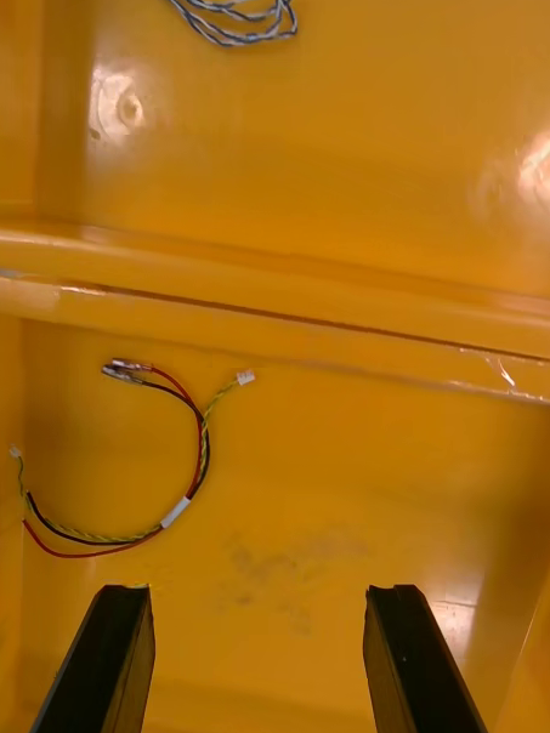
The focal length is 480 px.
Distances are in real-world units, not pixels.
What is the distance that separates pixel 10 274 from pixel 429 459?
214 millimetres

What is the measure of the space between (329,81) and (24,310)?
0.16 m

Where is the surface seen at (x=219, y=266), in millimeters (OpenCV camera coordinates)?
(-20, -36, 174)

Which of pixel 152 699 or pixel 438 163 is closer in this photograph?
pixel 438 163

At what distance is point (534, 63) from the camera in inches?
8.24

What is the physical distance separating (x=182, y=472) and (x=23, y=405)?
0.309 feet

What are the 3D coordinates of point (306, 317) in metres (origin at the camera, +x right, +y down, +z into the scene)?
(0.011, -0.018, 0.176)

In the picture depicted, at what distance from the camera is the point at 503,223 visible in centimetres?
22.6

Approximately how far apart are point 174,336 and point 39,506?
16.3 cm

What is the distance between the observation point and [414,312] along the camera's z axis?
0.17m

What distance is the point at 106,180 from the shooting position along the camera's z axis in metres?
0.23

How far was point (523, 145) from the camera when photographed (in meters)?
0.22

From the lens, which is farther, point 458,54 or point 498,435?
point 498,435

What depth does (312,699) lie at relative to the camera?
0.29 meters

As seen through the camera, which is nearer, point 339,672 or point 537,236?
point 537,236

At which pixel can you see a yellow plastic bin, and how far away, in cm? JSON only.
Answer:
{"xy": [345, 513], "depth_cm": 26.4}

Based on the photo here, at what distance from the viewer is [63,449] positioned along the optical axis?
0.861 feet

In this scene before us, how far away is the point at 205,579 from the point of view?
0.913 ft
